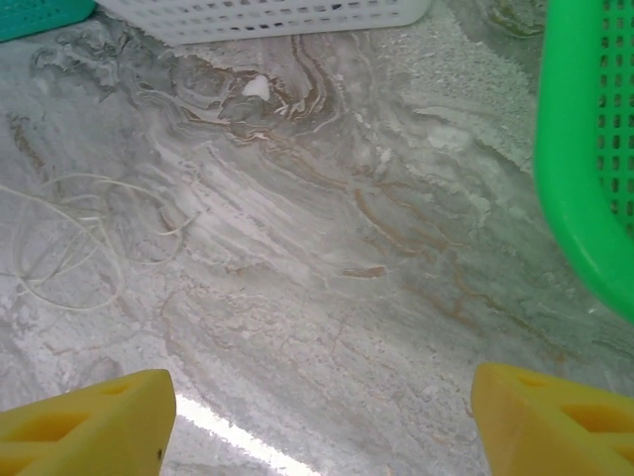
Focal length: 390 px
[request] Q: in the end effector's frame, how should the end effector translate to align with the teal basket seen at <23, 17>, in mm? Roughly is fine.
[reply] 240 millimeters left; 101 millimeters up
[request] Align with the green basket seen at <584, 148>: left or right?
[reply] right
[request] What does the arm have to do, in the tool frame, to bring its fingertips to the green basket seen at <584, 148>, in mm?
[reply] 78 millimeters right; 48 millimeters up; 44 millimeters forward
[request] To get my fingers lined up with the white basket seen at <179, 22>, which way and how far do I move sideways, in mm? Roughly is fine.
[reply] 90 millimeters left
